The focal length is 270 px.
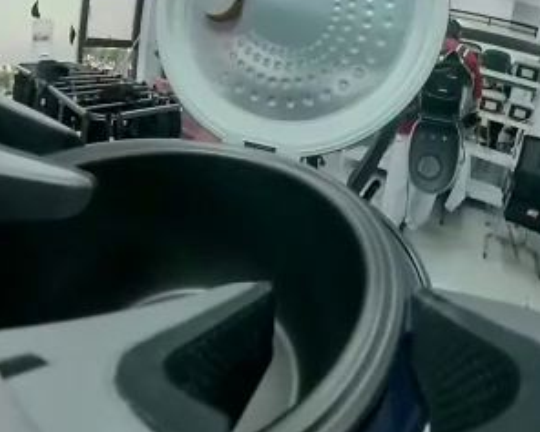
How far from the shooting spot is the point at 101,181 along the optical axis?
175 mm

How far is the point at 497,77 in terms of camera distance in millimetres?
1803

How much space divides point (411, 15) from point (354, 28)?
0.160ft

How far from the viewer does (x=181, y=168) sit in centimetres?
17.2

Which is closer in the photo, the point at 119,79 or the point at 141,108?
the point at 141,108

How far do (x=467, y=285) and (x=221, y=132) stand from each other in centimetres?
193.0

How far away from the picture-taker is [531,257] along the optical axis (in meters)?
1.68

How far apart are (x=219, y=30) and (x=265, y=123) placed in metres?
0.10

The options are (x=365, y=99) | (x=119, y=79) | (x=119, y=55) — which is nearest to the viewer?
(x=365, y=99)

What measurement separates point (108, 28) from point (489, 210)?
5.54 metres

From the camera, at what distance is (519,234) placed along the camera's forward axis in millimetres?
1950

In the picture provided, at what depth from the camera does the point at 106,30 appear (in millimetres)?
3321

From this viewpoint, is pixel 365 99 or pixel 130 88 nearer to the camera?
pixel 365 99

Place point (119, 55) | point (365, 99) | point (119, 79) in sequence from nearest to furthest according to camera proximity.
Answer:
point (365, 99), point (119, 79), point (119, 55)

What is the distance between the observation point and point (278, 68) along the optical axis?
0.726 feet

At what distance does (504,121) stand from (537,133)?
47.2 cm

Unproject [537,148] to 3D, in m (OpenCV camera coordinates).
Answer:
(2.054, -0.437, 1.459)

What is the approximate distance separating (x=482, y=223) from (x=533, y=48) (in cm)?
192.1

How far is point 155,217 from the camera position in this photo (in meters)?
0.19

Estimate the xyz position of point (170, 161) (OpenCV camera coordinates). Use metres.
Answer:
(-0.062, -0.032, 0.171)

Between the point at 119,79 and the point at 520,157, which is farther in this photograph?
the point at 520,157

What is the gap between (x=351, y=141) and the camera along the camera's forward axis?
8.22 inches

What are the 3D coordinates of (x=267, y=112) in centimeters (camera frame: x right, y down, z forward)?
(-0.5, -9.3, 24.0)
